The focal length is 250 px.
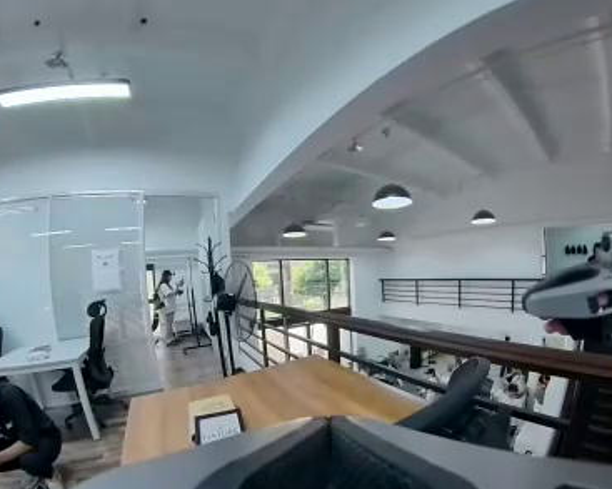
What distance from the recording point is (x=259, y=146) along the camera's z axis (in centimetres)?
255.4

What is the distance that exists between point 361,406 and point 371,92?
143.2 cm

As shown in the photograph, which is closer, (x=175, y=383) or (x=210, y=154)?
(x=175, y=383)

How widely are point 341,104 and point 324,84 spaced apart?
309mm

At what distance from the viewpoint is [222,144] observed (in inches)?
133.05

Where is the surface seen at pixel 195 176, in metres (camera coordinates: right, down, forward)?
(-1.395, -0.902, 3.166)

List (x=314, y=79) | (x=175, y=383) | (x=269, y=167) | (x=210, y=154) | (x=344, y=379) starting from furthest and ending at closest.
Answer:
(x=210, y=154), (x=175, y=383), (x=269, y=167), (x=314, y=79), (x=344, y=379)

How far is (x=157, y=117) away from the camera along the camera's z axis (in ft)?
9.761

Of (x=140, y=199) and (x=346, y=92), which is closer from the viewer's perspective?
(x=346, y=92)

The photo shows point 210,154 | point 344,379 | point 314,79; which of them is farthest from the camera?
point 210,154

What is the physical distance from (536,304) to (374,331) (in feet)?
3.524

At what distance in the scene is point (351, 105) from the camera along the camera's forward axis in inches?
51.87

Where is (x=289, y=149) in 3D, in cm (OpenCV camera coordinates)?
(-12.9, -71.9, 191.4)

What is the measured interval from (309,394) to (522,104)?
15.883 feet

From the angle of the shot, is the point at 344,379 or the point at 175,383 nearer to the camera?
the point at 344,379

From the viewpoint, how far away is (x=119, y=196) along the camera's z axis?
2682 millimetres

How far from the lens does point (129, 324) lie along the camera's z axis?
8.270ft

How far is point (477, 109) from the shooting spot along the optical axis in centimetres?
340.5

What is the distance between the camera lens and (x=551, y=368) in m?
0.482

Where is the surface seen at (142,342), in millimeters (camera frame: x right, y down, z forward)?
(-1957, 1068, 2557)

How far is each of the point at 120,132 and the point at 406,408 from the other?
386.6cm

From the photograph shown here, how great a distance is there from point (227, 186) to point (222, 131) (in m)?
0.796

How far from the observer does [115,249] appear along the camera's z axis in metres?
2.587
